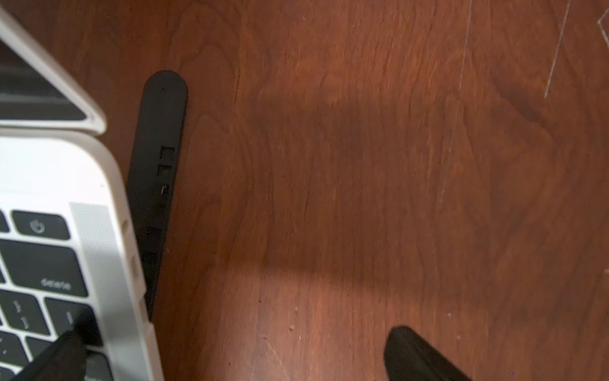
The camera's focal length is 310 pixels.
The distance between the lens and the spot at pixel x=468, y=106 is 0.186m.
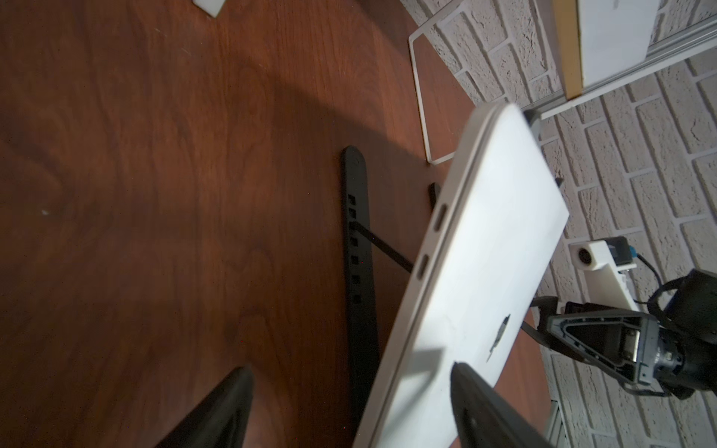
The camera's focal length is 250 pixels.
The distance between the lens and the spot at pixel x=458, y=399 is 0.088m.
